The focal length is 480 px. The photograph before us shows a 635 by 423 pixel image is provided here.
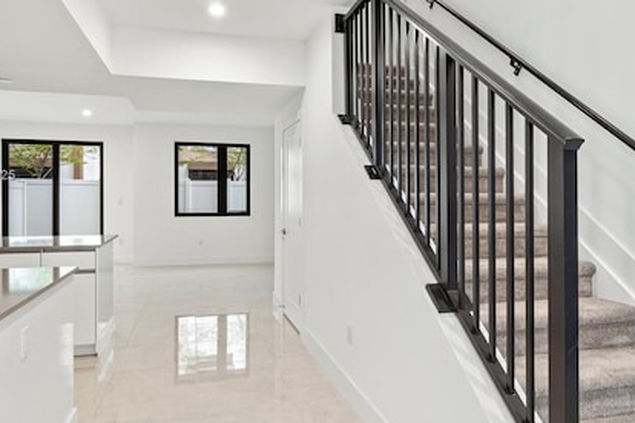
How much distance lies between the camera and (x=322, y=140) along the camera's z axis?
3.52 m

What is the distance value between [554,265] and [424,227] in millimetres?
1032

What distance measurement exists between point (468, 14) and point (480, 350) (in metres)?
2.49

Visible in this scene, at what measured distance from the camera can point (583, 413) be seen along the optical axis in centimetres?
190

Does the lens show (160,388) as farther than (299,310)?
No

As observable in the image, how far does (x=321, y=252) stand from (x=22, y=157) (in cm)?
703

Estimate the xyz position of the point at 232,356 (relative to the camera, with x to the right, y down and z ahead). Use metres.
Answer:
(-0.68, 1.14, 3.90)

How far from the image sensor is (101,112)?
7220mm

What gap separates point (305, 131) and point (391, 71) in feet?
5.05

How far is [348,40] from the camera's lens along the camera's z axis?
10.7 feet

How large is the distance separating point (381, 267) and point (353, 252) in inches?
16.6

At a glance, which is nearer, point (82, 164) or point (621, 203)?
point (621, 203)

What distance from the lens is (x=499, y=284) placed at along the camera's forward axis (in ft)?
7.65

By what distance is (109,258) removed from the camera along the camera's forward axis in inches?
175

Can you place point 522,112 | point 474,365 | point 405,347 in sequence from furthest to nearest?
point 405,347 > point 474,365 > point 522,112

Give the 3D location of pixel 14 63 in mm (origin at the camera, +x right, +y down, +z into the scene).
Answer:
(-2200, -1078, 3387)

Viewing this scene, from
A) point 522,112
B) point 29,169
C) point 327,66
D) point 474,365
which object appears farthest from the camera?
point 29,169

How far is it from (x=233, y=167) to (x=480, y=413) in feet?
24.8

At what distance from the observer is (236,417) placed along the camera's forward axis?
287cm

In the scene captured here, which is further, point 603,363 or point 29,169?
point 29,169

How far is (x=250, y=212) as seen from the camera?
8.81 m

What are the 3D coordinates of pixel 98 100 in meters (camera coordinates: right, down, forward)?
(-2.89, -1.48, 6.23)

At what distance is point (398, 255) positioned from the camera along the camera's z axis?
7.67ft
